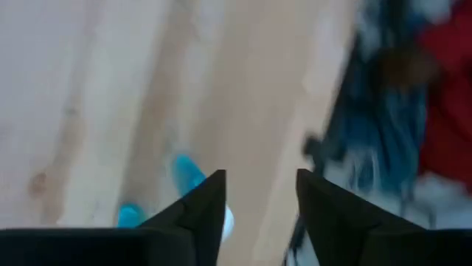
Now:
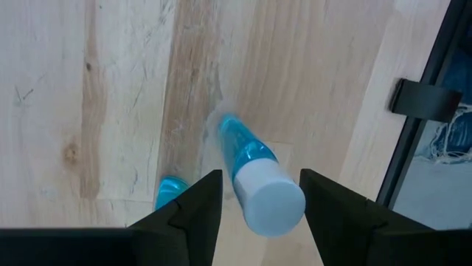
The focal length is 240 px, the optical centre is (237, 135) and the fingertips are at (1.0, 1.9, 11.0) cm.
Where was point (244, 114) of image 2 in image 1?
[194, 155]
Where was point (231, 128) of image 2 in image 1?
[184, 167]
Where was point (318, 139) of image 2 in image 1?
[251, 175]
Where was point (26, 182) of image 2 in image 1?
out of view
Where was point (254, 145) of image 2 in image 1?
[200, 180]
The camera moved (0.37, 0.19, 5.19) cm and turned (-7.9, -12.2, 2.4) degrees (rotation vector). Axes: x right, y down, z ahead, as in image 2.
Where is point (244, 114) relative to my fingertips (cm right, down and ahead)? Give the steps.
Match in image 1: (194, 155)
Lens distortion: small
With the camera's turn undone = (194, 155) rotated by (7.9, 12.2, -2.4) degrees = (246, 122)
Parallax in y = 122 - 114 = 8 px, too small to triangulate
Depth ≈ 17.2 cm
Right of the camera = (x - centre x) × depth / focal length = (244 - 237) × 17.2 / 240 = 0.5 cm
Down from the camera = (y - centre y) × depth / focal length = (114 - 135) × 17.2 / 240 = -1.5 cm
From the fingertips = (right, down, depth) - fingertips = (0.5, -1.5, 17.2) - (1.0, 1.9, 11.0) = (-0.5, -3.4, 6.2) cm
Between the fingers? no
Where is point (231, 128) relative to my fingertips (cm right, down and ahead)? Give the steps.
Match in image 1: (184, 167)
Lens distortion: small
With the camera's turn undone = (184, 167) rotated by (7.9, 12.2, -2.4) degrees = (237, 134)
Parallax in x = 237 - 231 = 6 px, too small to triangulate
Depth ≈ 15.3 cm
Right of the camera = (x - centre x) × depth / focal length = (231 - 237) × 15.3 / 240 = -0.4 cm
Down from the camera = (y - centre y) × depth / focal length = (128 - 135) × 15.3 / 240 = -0.4 cm
From the fingertips = (right, down, depth) - fingertips = (-0.4, -0.4, 15.3) - (1.0, 1.9, 11.0) = (-1.4, -2.3, 4.3) cm
Between the fingers? no
